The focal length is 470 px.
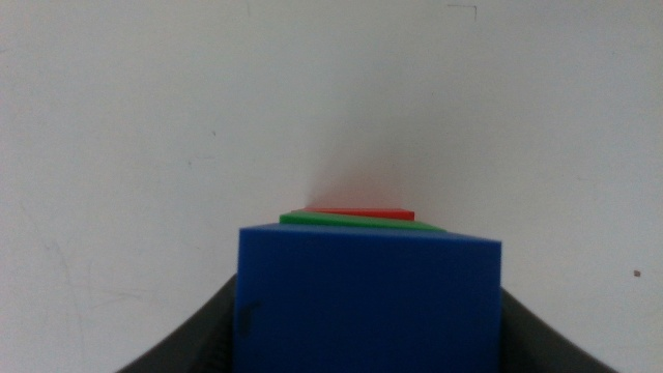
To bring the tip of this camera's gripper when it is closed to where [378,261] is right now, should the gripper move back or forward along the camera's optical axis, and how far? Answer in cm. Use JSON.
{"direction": "back", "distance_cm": 2.2}

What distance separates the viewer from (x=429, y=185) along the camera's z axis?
0.244 meters

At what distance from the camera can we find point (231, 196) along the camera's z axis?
0.242 m

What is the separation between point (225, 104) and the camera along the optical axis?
0.242 metres

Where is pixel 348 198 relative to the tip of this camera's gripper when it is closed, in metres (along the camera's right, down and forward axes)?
(0.002, -0.025, 0.123)

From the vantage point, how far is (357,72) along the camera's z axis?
0.246 metres

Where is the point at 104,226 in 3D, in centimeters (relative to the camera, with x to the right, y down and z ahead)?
(-11.8, 2.1, 24.5)

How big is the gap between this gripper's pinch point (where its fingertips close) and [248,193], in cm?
13.6

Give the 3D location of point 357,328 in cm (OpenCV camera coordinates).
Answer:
(0.5, 2.9, 9.5)

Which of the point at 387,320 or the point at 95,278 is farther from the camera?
the point at 95,278

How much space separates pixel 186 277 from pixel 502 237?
6.44 inches

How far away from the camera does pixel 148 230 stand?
0.799 feet

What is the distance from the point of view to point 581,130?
241mm

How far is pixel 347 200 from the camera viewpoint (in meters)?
0.242

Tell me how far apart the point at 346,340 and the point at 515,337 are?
1.27 inches

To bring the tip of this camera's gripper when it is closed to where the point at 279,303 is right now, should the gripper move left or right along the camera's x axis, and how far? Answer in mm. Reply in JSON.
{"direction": "left", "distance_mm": 17}

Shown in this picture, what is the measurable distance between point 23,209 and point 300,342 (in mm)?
219

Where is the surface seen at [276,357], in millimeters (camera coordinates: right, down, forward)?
(-11, 34, 94)

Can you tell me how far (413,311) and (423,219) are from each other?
0.497 ft

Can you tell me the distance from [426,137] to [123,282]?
174 mm

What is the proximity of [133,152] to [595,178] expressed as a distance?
0.779 feet

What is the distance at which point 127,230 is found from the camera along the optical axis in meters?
0.244

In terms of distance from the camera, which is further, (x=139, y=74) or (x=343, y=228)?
(x=139, y=74)

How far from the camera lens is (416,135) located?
0.803 feet
